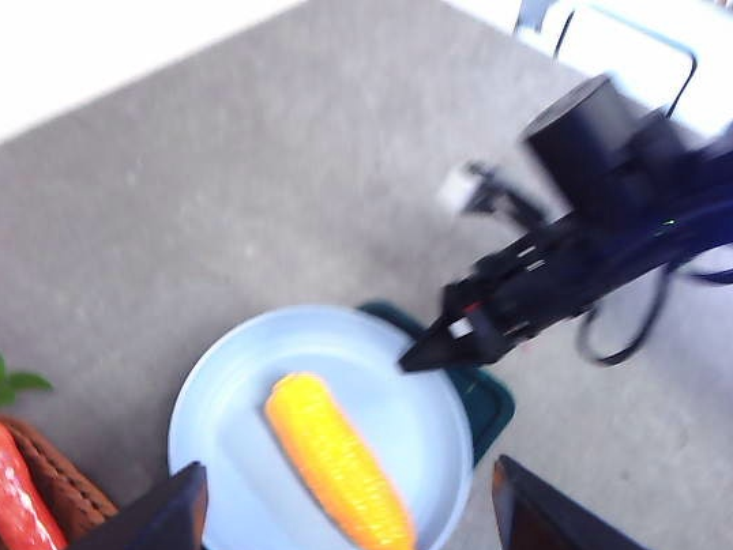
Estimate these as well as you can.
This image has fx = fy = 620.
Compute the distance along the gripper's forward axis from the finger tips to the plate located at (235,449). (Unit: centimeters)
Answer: 29.5 cm
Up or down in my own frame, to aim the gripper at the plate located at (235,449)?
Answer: down
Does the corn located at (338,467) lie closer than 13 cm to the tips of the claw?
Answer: no
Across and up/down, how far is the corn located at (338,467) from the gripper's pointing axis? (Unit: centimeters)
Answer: left 1.0 cm / down 16.4 cm
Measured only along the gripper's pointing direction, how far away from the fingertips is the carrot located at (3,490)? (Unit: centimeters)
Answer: 20.3 cm
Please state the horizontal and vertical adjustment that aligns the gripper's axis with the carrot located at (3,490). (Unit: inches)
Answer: left 8.1 in / down 5.8 in
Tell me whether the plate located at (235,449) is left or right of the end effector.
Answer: left
